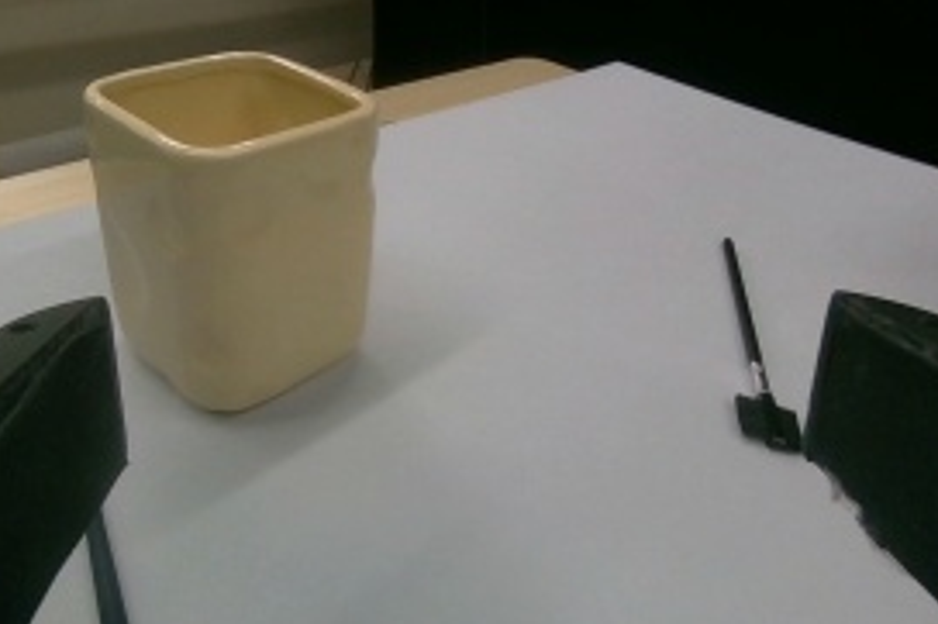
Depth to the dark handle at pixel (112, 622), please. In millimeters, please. 211 mm from the camera.
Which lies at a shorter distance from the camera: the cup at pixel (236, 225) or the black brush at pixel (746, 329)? The cup is nearer.
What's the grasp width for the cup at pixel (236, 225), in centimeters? It's about 9.9 cm across.
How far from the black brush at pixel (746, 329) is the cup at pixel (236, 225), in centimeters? I get 24.4 cm.
